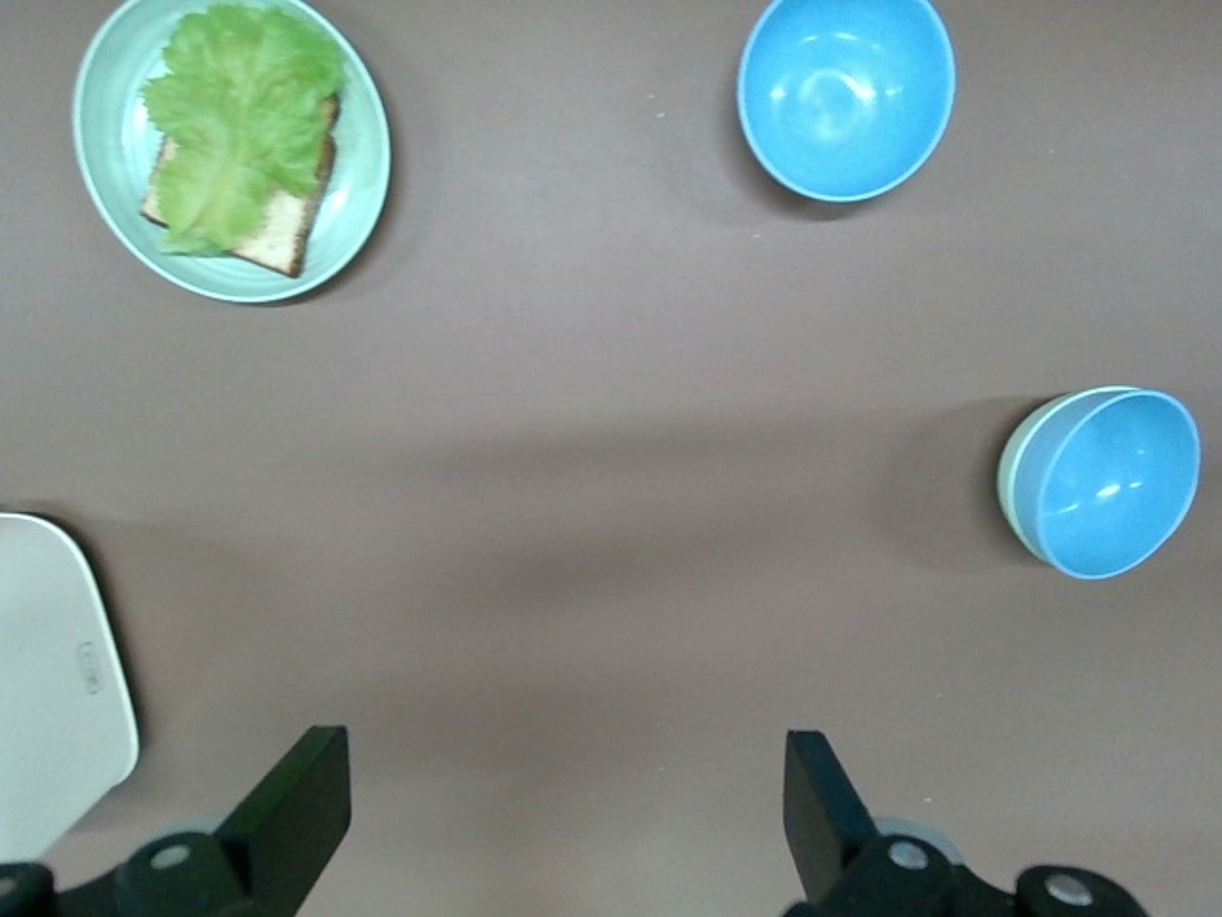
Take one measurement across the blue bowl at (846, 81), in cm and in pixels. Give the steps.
Real size ≈ 13.6 cm
Opposite edges: (737, 101), (951, 101)
Size in pixels = 951 − 737 = 214 px
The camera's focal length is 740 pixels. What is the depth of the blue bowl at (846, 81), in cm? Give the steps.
Distance = focal length × real size ÷ size in pixels = 740 × 13.6 ÷ 214 = 47.0 cm
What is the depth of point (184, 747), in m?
0.598
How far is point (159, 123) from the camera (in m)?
0.452
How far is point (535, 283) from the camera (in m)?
0.521
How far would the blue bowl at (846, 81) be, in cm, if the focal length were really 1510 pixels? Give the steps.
Distance = focal length × real size ÷ size in pixels = 1510 × 13.6 ÷ 214 = 96.0 cm
